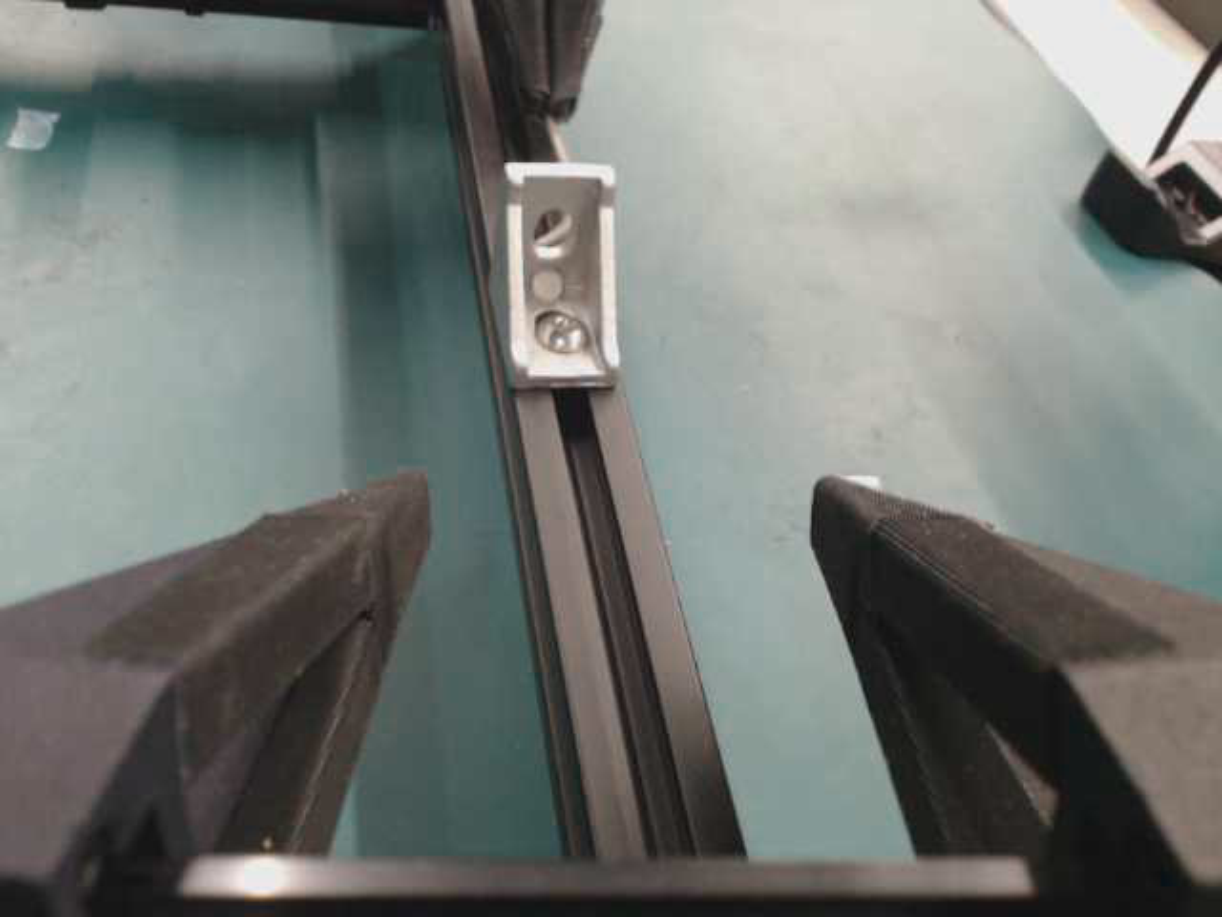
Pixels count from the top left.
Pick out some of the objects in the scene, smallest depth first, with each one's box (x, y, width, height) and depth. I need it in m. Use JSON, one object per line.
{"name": "silver metal bracket", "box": [493, 162, 126, 226], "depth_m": 0.217}
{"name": "black plastic part", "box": [1083, 153, 139, 128], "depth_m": 0.342}
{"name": "silver metal bracket", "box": [1148, 141, 74, 107], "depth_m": 0.359}
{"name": "black plastic part", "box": [1149, 42, 73, 120], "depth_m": 0.399}

